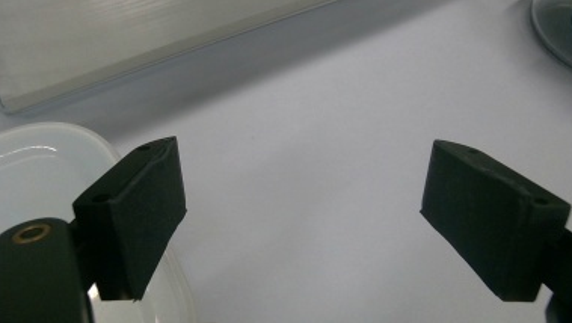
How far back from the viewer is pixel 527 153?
249mm

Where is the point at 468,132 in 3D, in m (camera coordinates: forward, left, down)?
(0.249, -0.138, -0.022)

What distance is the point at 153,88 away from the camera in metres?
0.216

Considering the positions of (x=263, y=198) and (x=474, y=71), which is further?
(x=474, y=71)

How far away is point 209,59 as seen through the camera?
235 mm

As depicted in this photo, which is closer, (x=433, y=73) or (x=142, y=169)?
(x=142, y=169)

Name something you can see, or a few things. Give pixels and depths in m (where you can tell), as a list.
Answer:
- clear plastic container (8, 166)
- basket (151, 30): 0.219 m

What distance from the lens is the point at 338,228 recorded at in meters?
0.194

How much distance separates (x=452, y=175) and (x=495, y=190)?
0.015 meters

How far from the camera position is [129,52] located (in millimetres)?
208

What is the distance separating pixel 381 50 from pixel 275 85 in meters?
0.101

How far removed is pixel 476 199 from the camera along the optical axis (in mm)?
84

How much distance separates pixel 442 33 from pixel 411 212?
18.3 centimetres

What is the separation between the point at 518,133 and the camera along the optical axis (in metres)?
0.257

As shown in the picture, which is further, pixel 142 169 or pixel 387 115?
pixel 387 115

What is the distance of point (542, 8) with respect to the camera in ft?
1.115

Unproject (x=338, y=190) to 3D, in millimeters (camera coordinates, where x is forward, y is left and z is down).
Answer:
(205, -33, 18)

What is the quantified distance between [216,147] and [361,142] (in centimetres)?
9.7
